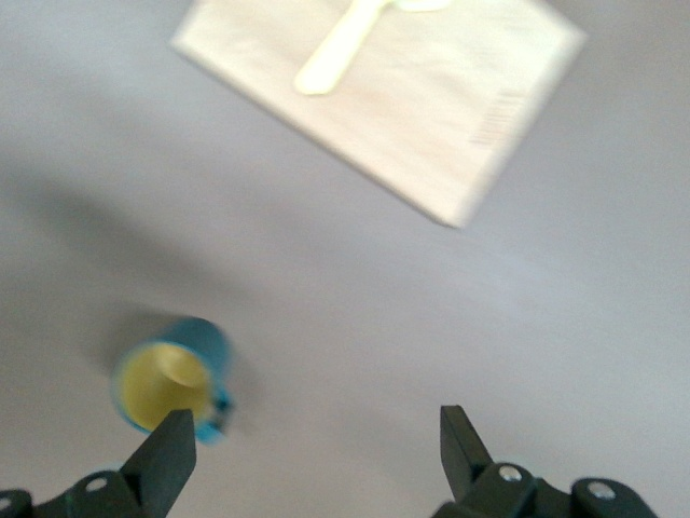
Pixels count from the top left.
the cup L/R: Left.
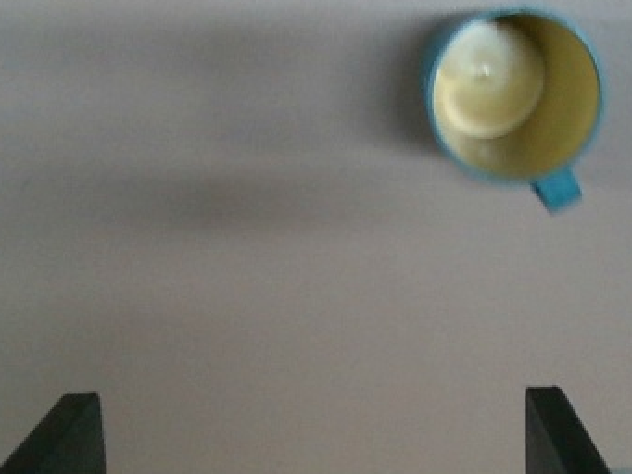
the cup L/R: Right.
